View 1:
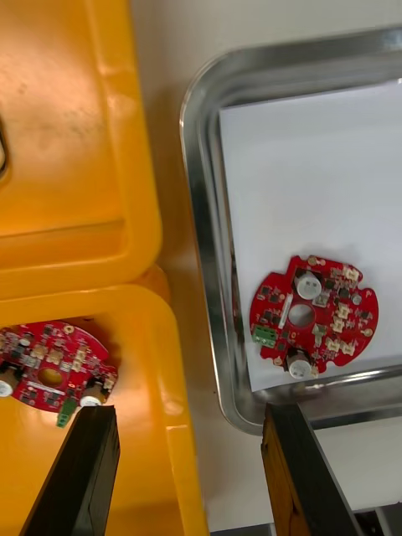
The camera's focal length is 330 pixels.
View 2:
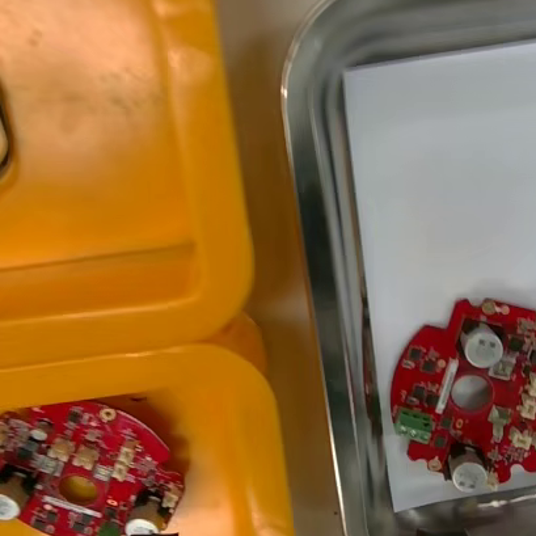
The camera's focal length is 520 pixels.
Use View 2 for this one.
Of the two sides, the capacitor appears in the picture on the right.
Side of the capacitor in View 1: right.
